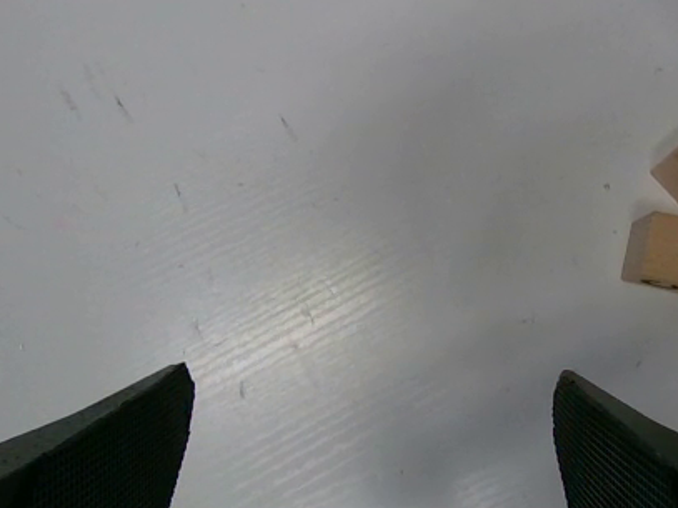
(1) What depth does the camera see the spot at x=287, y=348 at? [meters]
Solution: about 0.322 meters
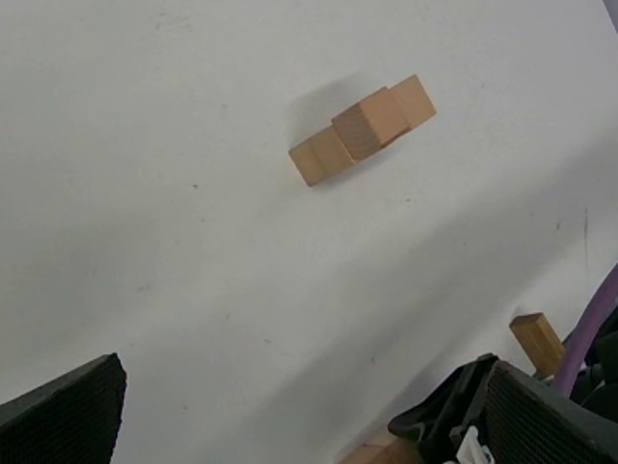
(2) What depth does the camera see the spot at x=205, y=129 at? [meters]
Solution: about 0.434 meters
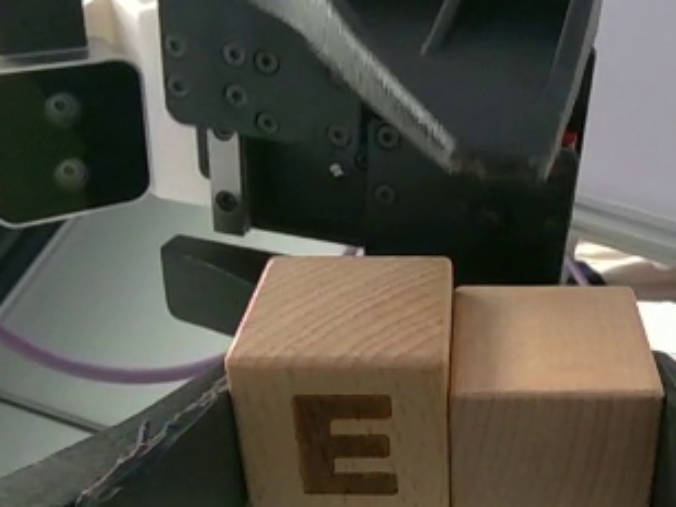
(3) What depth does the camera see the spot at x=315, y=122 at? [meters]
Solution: about 0.209 meters
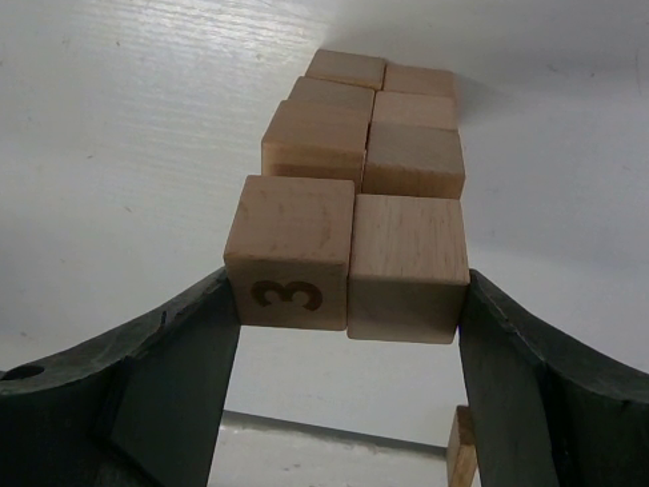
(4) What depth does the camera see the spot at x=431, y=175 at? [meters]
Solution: about 0.149 meters
